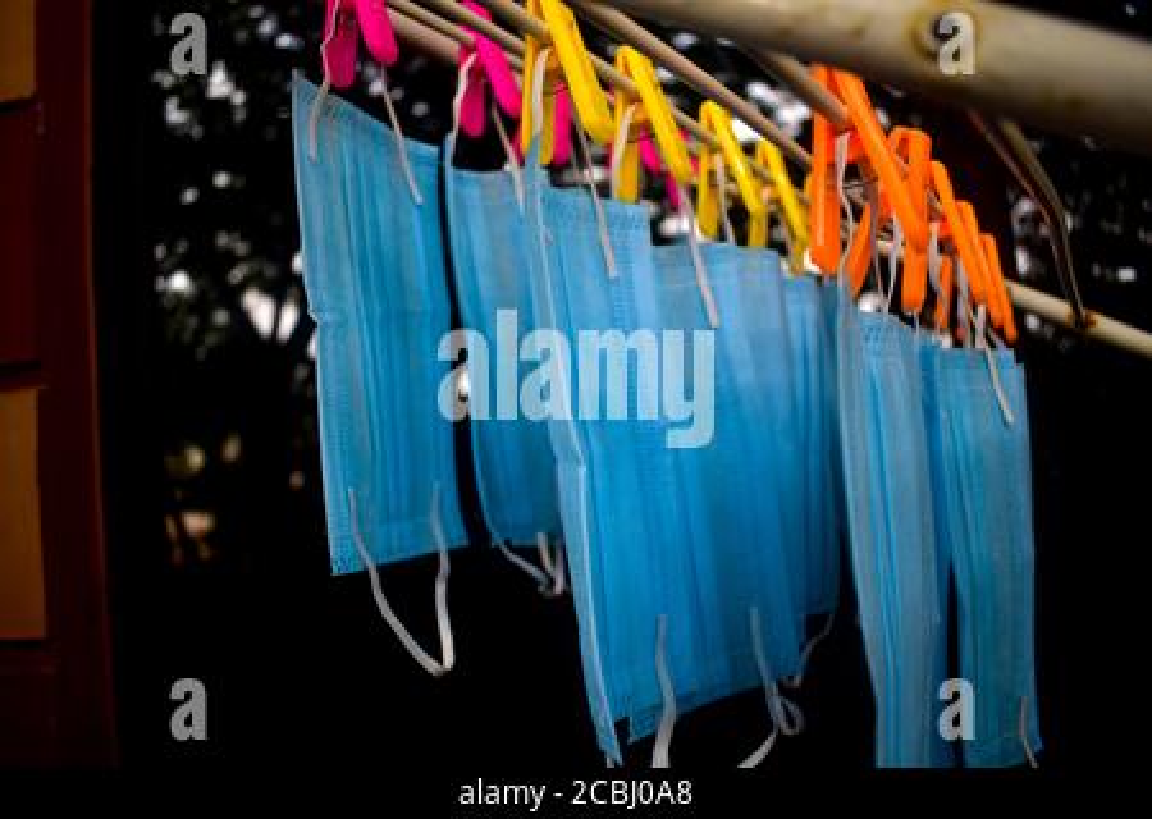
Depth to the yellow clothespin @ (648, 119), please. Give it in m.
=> 0.487 m
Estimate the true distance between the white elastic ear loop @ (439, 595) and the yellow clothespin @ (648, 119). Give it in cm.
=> 16.8 cm
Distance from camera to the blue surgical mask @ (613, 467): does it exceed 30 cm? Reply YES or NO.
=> YES
